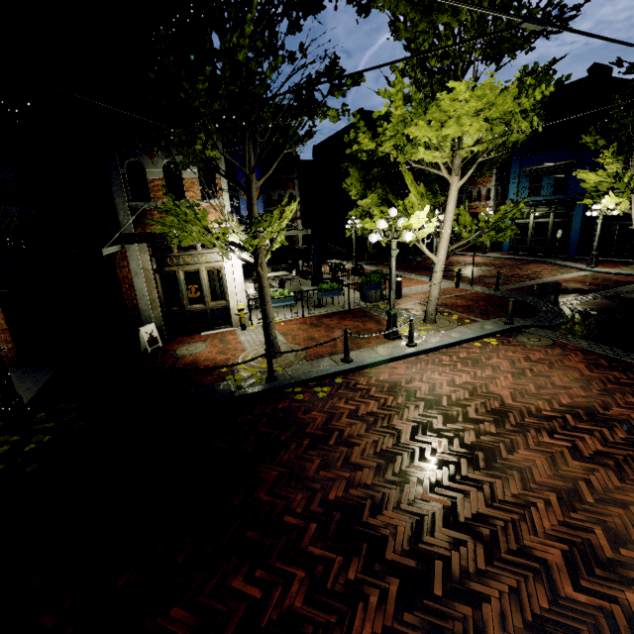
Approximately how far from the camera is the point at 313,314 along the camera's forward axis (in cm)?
1243

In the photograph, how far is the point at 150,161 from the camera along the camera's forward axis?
30.2ft

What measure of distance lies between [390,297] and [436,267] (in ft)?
6.44

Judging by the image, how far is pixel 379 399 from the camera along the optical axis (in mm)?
6598

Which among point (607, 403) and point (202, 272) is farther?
point (202, 272)

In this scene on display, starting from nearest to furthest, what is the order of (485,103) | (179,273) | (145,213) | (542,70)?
1. (485,103)
2. (542,70)
3. (145,213)
4. (179,273)

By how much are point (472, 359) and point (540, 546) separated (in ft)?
16.6

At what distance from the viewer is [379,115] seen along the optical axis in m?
7.03

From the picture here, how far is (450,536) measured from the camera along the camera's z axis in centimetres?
372

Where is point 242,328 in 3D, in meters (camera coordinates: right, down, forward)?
(-2.59, 0.40, 10.99)

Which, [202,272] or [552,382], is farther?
[202,272]

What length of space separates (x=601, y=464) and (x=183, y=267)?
1093 cm

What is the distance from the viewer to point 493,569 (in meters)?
3.35

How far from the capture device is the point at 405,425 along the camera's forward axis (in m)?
5.73

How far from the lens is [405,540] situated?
3.70 m

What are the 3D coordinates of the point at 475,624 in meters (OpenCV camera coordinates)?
(1.45, 2.83, 2.91)

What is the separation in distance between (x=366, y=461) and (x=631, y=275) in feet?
62.7

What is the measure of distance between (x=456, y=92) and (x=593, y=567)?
301 inches

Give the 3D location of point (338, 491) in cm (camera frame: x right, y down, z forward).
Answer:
(30, 244, 442)

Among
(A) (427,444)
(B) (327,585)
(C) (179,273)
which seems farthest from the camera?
(C) (179,273)

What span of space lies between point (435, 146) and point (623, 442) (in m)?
7.02

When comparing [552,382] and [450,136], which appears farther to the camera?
[450,136]

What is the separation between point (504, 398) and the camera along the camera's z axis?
635 cm
